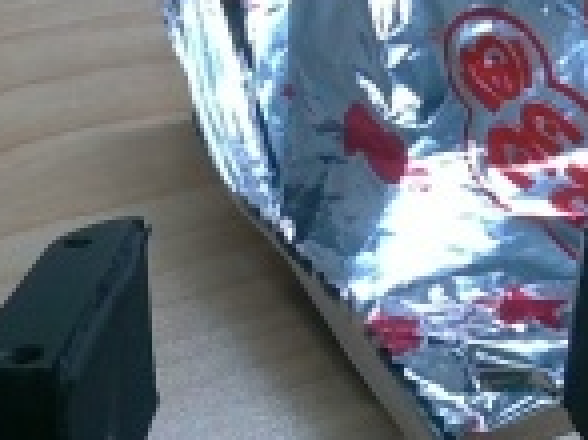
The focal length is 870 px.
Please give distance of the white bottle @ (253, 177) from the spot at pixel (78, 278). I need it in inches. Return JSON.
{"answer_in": null}
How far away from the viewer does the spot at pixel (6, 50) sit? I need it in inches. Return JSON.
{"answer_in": 6.9}
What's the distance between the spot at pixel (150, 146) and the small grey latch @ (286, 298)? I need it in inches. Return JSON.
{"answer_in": null}
